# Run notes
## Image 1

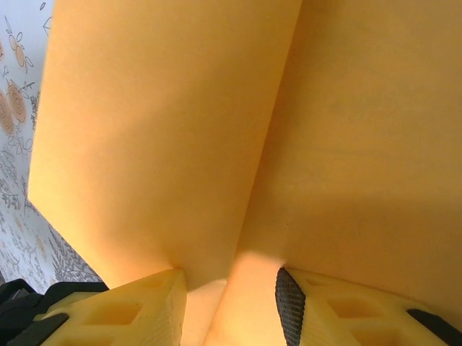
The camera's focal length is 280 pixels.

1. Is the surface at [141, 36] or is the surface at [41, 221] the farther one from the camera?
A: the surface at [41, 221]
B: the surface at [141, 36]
A
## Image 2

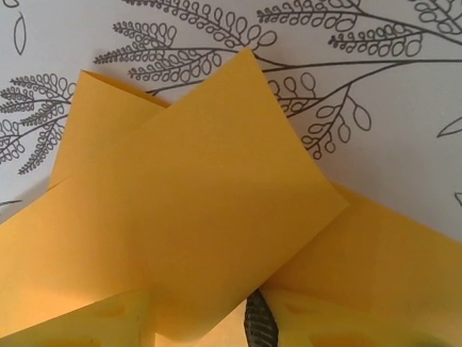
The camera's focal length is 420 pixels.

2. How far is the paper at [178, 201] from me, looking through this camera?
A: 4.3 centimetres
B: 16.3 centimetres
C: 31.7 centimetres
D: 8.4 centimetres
D
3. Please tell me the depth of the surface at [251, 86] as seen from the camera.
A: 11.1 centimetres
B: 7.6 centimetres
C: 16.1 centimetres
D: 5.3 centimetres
B
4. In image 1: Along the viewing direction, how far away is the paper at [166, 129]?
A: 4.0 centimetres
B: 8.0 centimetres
B
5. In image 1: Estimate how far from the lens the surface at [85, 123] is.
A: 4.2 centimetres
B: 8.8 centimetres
B
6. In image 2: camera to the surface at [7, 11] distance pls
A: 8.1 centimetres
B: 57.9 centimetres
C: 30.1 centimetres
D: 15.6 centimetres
A
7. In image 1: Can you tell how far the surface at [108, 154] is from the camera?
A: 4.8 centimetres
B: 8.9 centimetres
B
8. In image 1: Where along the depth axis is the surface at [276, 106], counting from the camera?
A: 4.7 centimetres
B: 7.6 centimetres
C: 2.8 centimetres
B
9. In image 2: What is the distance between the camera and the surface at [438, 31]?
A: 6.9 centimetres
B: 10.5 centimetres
A
